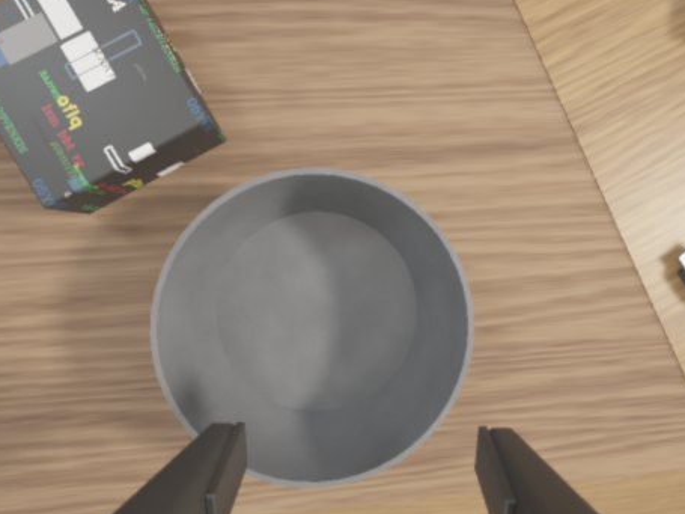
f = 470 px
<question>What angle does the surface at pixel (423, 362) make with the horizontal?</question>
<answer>70°</answer>
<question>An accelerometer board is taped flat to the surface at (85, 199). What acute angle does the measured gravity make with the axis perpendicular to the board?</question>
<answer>90°</answer>
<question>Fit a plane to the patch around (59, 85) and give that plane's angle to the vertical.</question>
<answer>90°</answer>
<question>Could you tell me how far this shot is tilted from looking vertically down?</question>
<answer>3°</answer>
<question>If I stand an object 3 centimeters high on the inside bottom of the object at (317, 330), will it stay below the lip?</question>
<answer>Yes</answer>
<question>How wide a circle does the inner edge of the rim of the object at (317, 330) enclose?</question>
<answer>12 centimeters</answer>
